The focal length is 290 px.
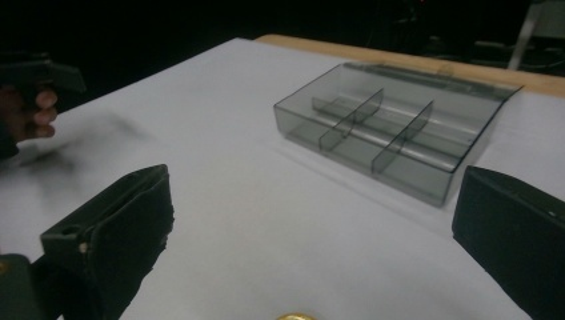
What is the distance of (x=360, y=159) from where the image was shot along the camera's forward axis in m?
0.261

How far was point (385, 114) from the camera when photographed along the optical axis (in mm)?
338

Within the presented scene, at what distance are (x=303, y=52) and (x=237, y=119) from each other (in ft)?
0.759

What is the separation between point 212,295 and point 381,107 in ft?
0.897

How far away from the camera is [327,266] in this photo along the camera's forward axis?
0.684 feet

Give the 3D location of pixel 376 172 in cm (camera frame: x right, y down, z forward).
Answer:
(8.3, 1.1, 25.6)

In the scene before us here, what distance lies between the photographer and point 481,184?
75mm

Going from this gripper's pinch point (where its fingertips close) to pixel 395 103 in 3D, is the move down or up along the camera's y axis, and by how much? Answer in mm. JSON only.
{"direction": "up", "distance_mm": 73}

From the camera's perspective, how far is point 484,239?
2.96 inches

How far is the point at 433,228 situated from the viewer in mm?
218

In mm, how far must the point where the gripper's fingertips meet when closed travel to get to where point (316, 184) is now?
163

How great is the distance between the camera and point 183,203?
0.279 m

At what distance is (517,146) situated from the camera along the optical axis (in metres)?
0.272

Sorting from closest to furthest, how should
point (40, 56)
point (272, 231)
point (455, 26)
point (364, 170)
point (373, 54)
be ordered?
point (272, 231) < point (364, 170) < point (40, 56) < point (373, 54) < point (455, 26)

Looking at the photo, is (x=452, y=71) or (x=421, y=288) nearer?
(x=421, y=288)

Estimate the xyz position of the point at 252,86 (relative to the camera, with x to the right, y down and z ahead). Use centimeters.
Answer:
(-4.7, -11.7, 45.9)

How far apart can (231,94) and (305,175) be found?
8.85 inches

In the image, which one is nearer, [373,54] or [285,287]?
[285,287]

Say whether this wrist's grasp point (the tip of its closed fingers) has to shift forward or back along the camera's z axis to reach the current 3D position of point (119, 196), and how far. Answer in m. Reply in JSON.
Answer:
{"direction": "back", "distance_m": 0.046}

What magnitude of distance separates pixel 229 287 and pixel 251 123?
8.51 inches

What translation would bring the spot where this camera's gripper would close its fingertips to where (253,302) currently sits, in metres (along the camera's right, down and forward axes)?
(-0.028, 0.090, 0.084)

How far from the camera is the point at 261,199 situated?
0.269m

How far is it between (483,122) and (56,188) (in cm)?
46.0

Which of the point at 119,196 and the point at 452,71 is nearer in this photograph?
the point at 119,196

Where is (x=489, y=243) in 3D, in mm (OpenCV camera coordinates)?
(53, 21, 74)

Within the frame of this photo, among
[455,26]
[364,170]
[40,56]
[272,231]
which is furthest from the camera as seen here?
[455,26]
